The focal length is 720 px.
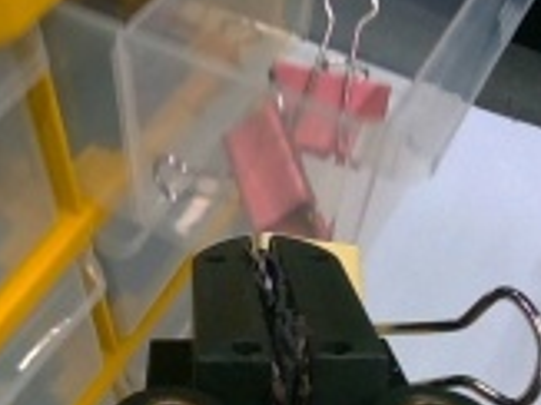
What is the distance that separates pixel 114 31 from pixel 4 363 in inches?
4.47

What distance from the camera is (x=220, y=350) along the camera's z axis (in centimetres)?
8.3

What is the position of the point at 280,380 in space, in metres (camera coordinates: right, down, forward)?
(0.001, 0.021, 0.084)

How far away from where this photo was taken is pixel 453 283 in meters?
0.49

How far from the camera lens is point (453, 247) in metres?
0.51

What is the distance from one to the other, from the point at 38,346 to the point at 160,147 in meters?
0.09

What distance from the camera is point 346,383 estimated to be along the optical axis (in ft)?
0.27

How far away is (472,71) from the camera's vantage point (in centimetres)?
18.0

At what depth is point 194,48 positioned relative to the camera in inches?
8.33

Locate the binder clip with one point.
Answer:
(350,267)

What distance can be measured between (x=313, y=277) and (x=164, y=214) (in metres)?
0.12

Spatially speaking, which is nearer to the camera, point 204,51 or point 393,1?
point 204,51

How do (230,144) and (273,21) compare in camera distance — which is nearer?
(230,144)

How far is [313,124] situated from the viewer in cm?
16.2

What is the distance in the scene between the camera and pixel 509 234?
1.694 feet

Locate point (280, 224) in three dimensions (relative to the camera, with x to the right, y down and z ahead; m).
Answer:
(0.002, 0.006, 0.197)

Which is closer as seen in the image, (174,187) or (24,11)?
(24,11)

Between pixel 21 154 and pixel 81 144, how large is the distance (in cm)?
1.9
